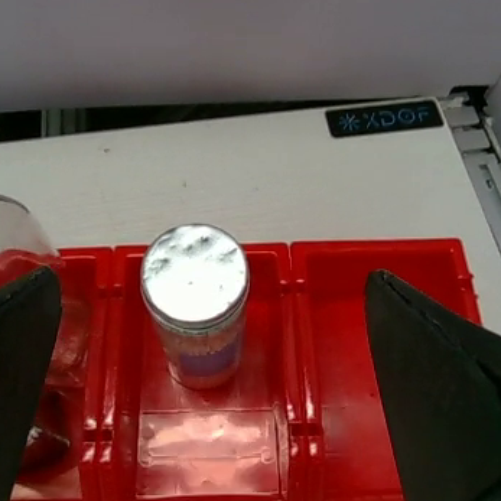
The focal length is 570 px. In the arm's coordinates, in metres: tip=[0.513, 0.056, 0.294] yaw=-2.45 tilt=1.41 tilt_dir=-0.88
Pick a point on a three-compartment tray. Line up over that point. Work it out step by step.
Three-compartment tray: at (246, 452)
Going straight down, the gripper lands at: (229, 444)
Offset right in the picture ≈ 0.012 m
Offset up in the picture ≈ -0.006 m
Picture right, in the arm's axes = (cos(yaw), sin(yaw)) = (cos(-2.45), sin(-2.45)) = (-0.770, -0.638)
Picture up, in the arm's axes = (-sin(yaw), cos(yaw)) = (0.638, -0.770)
Move = offset right × picture right + offset up × picture up = 0.012 × (-0.770, -0.638) + (-0.006) × (0.638, -0.770) = (-0.013, -0.003) m
New position = tip + move = (0.513, 0.056) + (-0.013, -0.003) = (0.500, 0.053) m
Length of the move = √((-0.013)² + (-0.003)²) = 0.013 m
Already lined up (within 0.02 m)? 0.013 < 0.02, so yes
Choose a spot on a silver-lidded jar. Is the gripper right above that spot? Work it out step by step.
Silver-lidded jar: at (195, 267)
Going straight down, the gripper lands at: (229, 444)
Offset right in the picture ≈ -0.016 m
Offset up in the picture ≈ 0.067 m
Picture right, in the arm's axes = (cos(yaw), sin(yaw)) = (cos(-2.45), sin(-2.45)) = (-0.770, -0.638)
Picture up, in the arm's axes = (-sin(yaw), cos(yaw)) = (0.638, -0.770)
Move = offset right × picture right + offset up × picture up = -0.016 × (-0.770, -0.638) + 0.067 × (0.638, -0.770) = (0.055, -0.041) m
New position = tip + move = (0.513, 0.056) + (0.055, -0.041) = (0.568, 0.015) m
Length of the move = √(0.055² + (-0.041)²) = 0.069 m
Lined up (within 0.02 m)? 0.069 ≥ 0.02, so no
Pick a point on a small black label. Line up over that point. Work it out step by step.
Small black label: at (419, 113)
Going straight down, the gripper lands at: (229, 444)
Offset right in the picture ≈ 0.180 m
Offset up in the picture ≈ 0.299 m
Picture right, in the arm's axes = (cos(yaw), sin(yaw)) = (cos(-2.45), sin(-2.45)) = (-0.770, -0.638)
Picture up, in the arm's axes = (-sin(yaw), cos(yaw)) = (0.638, -0.770)
Move = offset right × picture right + offset up × picture up = 0.180 × (-0.770, -0.638) + 0.299 × (0.638, -0.770) = (0.052, -0.345) m
New position = tip + move = (0.513, 0.056) + (0.052, -0.345) = (0.565, -0.289) m
Length of the move = √(0.052² + (-0.345)²) = 0.349 m
Already lined up (within 0.02 m)? 0.349 ≥ 0.02, so no
